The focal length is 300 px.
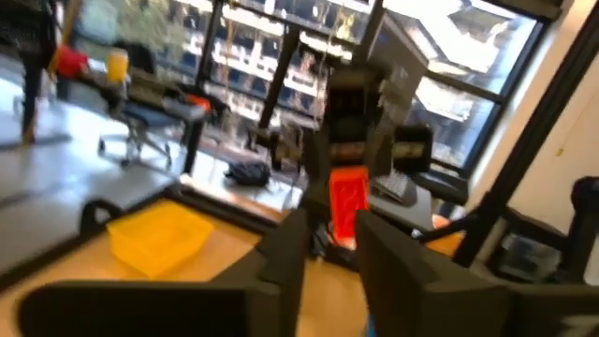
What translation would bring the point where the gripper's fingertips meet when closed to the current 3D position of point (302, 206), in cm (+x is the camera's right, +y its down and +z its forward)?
(-0.9, 6.4, 60.9)

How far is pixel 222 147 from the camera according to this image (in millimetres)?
3558

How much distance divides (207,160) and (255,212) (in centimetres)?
278.0

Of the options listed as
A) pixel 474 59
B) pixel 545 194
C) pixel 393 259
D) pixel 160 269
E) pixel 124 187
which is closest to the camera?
pixel 393 259

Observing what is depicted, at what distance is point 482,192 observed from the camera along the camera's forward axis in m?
3.117

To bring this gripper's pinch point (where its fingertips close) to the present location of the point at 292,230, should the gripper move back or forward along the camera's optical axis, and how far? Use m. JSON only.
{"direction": "back", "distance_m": 0.024}

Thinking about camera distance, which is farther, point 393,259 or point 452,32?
point 452,32

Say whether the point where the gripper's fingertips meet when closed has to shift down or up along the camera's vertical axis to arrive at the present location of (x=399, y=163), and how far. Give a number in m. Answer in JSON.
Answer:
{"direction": "up", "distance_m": 0.029}

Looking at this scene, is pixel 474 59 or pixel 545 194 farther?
pixel 474 59

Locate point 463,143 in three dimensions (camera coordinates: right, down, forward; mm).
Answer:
(1844, -318, 3440)

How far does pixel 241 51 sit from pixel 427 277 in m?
3.694

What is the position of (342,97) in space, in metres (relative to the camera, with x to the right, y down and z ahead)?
(0.047, -0.087, 0.358)

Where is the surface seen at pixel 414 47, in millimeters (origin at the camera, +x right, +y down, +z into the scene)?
(434, -482, 1168)

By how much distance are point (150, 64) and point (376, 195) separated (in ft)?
9.196

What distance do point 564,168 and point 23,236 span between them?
415.0cm

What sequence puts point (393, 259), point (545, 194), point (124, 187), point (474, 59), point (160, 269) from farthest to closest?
point (474, 59), point (545, 194), point (124, 187), point (160, 269), point (393, 259)

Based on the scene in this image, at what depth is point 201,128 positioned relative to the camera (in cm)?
236.4

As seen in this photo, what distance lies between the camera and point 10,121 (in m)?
2.837

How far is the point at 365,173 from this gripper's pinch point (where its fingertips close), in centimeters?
18.3

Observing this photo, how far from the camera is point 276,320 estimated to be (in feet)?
0.192

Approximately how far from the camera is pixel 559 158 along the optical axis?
274.9 centimetres

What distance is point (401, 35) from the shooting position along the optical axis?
1.037 m

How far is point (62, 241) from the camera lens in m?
0.502

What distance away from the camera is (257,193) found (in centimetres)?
310.8

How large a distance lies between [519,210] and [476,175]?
512mm

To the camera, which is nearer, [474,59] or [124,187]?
[124,187]

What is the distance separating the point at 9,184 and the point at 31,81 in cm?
81.9
